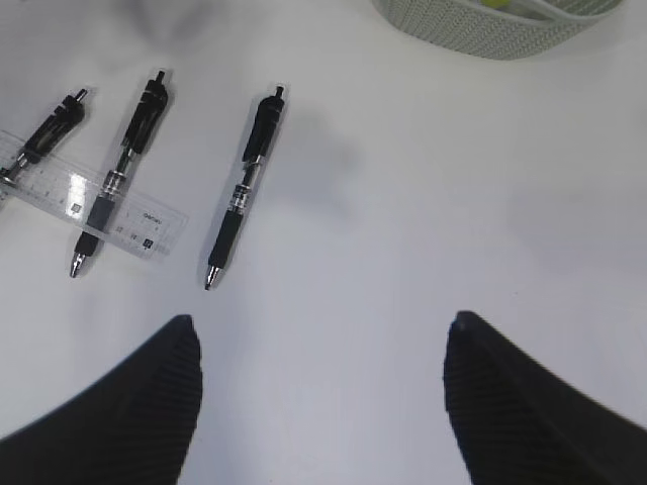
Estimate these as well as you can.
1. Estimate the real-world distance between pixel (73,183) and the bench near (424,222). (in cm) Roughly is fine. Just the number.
24
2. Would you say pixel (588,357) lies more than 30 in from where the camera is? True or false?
False
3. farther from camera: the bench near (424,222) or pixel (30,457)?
bench near (424,222)
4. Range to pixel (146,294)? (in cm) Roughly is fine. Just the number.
33
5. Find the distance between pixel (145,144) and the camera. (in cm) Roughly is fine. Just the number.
34
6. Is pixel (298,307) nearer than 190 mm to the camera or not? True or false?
False
